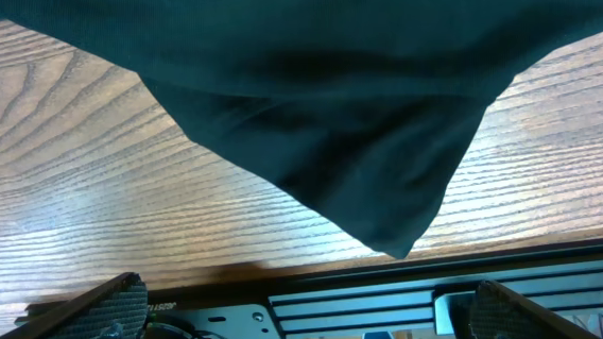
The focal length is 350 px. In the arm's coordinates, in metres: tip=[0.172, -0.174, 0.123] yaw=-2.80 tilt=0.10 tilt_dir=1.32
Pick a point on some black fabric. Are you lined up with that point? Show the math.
Black fabric: pixel (329, 79)
Where the gripper would land: (323, 114)
Error right in the image ≈ 0.003 m
Error up in the image ≈ 0.022 m
Image right, in the arm's axes = (cos(yaw), sin(yaw)) = (cos(-2.80), sin(-2.80)) = (-0.942, -0.335)
Image up, in the arm's axes = (-sin(yaw), cos(yaw)) = (0.335, -0.942)
Move = error right × image right + error up × image up = 0.003 × (-0.942, -0.335) + 0.022 × (0.335, -0.942) = (0.005, -0.022) m
New position = tip + move = (0.172, -0.174) + (0.005, -0.022) = (0.177, -0.196) m
Length of the move = √(0.005² + (-0.022)²) = 0.023 m
Lined up (within 0.02 m)? 0.023 ≥ 0.02, so no
